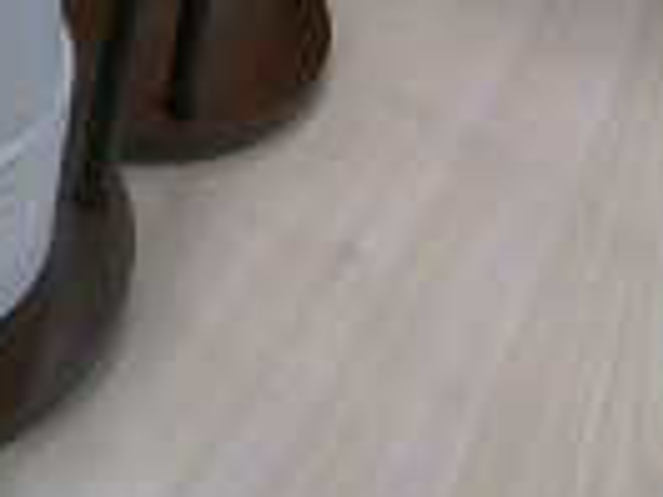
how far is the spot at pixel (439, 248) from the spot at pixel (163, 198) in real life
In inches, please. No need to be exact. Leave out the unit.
3
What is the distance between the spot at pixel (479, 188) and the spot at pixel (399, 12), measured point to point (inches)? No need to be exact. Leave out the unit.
3
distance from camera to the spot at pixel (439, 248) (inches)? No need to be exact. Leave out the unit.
10
